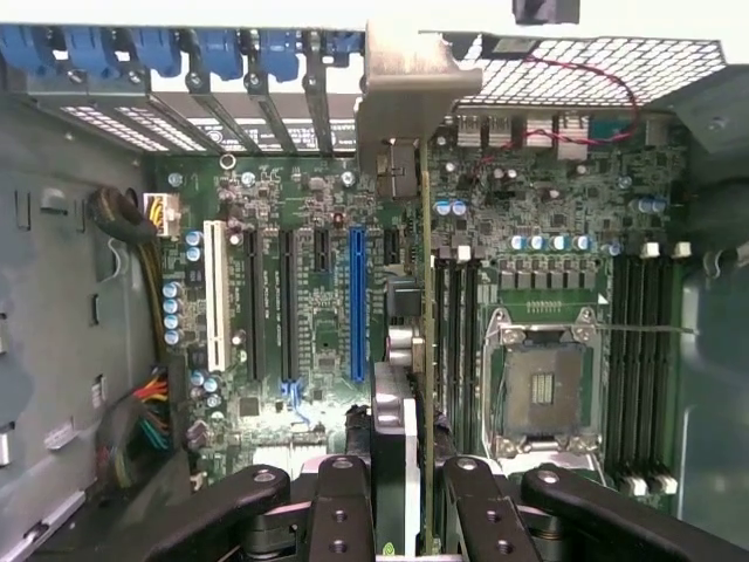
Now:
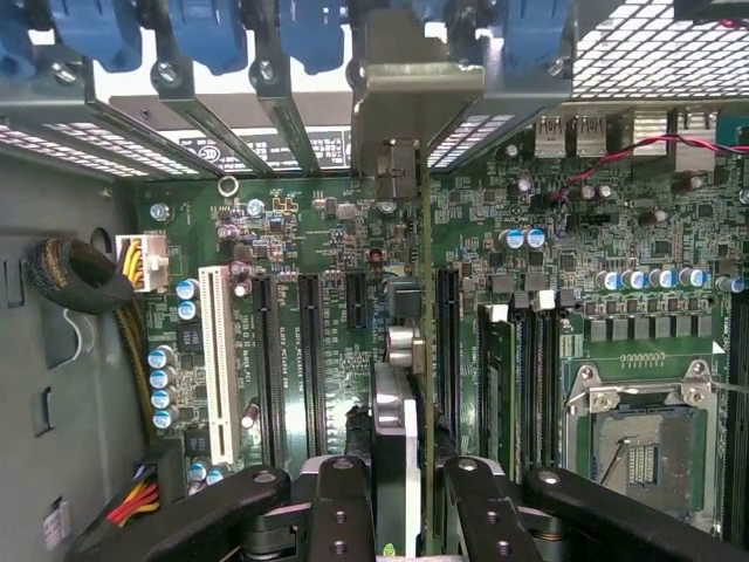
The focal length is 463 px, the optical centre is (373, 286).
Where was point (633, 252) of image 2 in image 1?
[537, 222]
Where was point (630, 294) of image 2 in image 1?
[534, 255]
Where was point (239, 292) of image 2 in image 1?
[233, 240]
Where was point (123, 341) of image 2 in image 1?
[144, 275]
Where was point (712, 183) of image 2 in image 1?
[598, 171]
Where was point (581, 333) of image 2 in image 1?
[495, 283]
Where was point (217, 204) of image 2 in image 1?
[218, 175]
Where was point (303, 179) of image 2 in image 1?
[285, 158]
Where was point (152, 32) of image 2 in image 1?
[187, 54]
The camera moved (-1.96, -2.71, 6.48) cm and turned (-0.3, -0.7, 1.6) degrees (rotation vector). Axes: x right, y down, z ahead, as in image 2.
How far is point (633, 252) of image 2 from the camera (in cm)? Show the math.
Same point in image 1: (537, 222)
Lens distortion: small
Without the rotation = (537, 222) rotated by (0.3, 0.7, -1.6) degrees = (542, 215)
Shift in x = 542 - 633 = -91 px
Pixels from centre = 542 - 373 = 169 px
Depth = (focal length · move right - pixels from centre · move ahead) / shift = (463 · (-1.96) - 169 · 6.48) / (-91) = (-907.48 - 1095.12) / (-91) = -2002.6 / (-91) = 22.0 cm
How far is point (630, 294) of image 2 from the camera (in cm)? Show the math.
Same point in image 1: (534, 255)
Lens distortion: small
Without the rotation = (534, 255) rotated by (0.3, 0.7, -1.6) degrees = (539, 248)
Shift in x = 539 - 630 = -91 px
Pixels from centre = 539 - 373 = 166 px
Depth = (focal length · move right - pixels from centre · move ahead) / shift = (463 · (-1.96) - 166 · 6.48) / (-91) = (-907.48 - 1075.68) / (-91) = -1983.16 / (-91) = 21.8 cm
